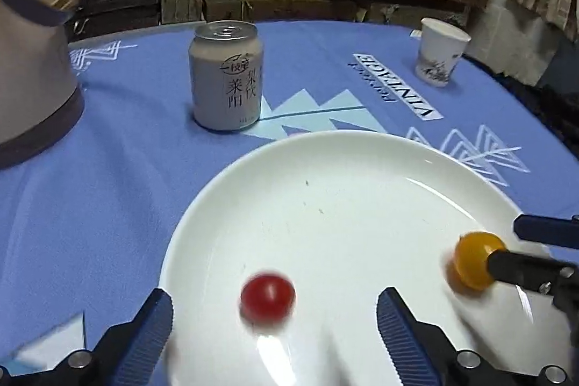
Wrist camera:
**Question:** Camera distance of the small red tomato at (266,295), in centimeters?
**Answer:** 15.7 cm

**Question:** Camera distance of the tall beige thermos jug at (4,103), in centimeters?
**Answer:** 21.4 cm

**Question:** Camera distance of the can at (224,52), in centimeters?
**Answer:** 23.8 cm

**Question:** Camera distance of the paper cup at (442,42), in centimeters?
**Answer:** 35.8 cm

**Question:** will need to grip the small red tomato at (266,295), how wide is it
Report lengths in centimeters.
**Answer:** 2.7 cm

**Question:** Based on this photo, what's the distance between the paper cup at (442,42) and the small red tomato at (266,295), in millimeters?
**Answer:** 399 mm

